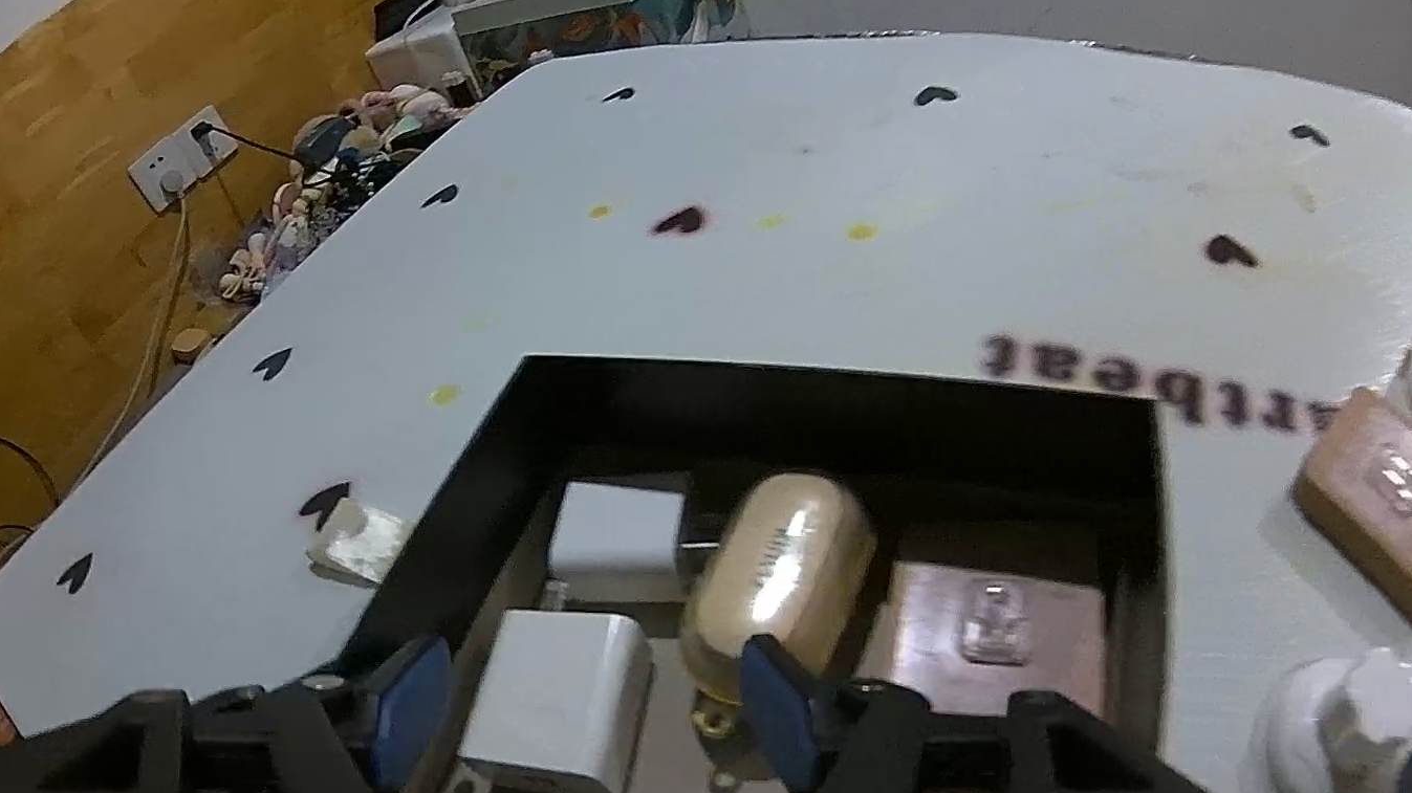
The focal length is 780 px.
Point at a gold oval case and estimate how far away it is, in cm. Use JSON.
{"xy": [785, 569], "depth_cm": 19.9}
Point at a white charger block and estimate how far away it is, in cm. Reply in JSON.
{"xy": [560, 710], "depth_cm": 20.5}
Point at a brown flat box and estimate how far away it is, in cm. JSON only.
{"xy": [995, 632], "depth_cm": 18.8}
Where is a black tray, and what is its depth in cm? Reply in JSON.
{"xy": [439, 537], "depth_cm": 22.4}
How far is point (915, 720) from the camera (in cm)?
8.4
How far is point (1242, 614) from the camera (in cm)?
17.3
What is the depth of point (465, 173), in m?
0.548
